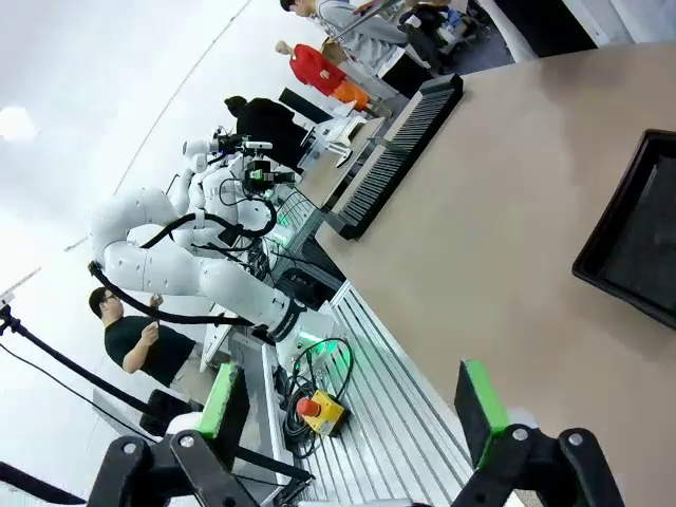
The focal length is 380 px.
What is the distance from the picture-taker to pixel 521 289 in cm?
40.8

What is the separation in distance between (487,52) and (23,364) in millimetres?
5155

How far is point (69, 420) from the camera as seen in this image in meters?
2.205

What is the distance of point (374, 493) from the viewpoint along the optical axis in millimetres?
598

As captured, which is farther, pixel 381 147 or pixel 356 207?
pixel 381 147

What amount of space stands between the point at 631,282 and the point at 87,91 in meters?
5.897

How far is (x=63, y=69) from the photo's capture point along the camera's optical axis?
3.843m

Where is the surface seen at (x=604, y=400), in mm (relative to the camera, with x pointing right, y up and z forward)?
(225, -118, 253)

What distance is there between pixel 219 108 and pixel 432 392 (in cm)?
514.7

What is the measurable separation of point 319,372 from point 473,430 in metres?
0.916

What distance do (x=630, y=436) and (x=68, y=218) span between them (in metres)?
5.986

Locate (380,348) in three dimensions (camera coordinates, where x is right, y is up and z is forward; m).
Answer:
(0.094, -0.196, 0.854)

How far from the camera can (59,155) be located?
14.001 ft

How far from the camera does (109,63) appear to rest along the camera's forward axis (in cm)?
406.6

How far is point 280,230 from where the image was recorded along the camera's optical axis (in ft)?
7.169

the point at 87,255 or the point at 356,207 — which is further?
the point at 87,255

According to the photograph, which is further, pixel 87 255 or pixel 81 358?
pixel 87 255

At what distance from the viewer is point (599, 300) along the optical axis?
309 mm

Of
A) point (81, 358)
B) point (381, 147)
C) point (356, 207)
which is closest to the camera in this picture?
point (356, 207)

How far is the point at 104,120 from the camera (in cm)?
434.6

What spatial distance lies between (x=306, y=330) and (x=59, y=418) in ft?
8.326

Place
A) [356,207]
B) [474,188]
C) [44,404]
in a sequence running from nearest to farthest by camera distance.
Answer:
1. [474,188]
2. [356,207]
3. [44,404]

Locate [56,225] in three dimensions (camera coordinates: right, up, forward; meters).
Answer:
(-3.811, 0.498, 4.103)
